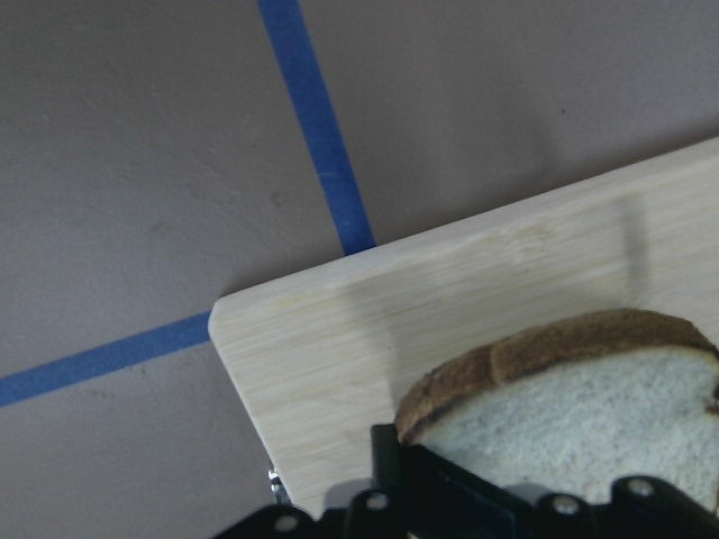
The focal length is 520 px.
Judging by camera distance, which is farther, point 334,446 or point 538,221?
point 334,446

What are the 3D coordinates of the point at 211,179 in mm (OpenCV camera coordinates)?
(-44, -25, 147)

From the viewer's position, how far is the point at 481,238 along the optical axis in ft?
0.49

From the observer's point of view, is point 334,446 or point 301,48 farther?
point 334,446

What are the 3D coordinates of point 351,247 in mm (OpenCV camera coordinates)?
(-5, -6, 159)

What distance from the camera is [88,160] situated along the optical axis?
14.2cm

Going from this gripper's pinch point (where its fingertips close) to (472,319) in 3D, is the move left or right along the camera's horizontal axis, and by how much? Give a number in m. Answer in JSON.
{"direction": "right", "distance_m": 0.021}

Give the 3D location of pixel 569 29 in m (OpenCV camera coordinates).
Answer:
(0.055, -0.064, 0.141)

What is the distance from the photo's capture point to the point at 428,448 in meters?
0.14

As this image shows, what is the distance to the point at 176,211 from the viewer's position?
0.490 ft

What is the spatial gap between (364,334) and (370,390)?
0.066ft

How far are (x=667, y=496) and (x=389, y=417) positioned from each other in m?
0.08

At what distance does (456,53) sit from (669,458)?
5.06 inches

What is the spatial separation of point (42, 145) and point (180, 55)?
0.04m

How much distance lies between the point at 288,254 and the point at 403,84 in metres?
0.06

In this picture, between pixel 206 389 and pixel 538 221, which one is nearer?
pixel 538 221

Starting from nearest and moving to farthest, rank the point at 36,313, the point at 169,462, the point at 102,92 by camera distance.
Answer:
the point at 102,92 → the point at 36,313 → the point at 169,462

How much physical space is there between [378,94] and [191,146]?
53mm

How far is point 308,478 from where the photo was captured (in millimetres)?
174

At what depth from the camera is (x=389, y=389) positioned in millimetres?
163

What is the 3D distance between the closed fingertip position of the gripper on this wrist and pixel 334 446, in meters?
0.02

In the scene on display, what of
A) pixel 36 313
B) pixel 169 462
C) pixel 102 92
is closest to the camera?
pixel 102 92

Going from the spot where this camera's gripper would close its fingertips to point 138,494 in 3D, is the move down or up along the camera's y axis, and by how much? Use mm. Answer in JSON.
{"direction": "down", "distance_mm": 23}

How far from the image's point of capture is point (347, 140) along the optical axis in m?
0.15

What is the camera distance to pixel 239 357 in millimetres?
154

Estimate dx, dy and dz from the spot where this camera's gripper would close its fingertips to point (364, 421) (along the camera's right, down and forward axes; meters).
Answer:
(-0.011, -0.010, 0.008)

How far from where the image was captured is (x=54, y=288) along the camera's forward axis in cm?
15.5
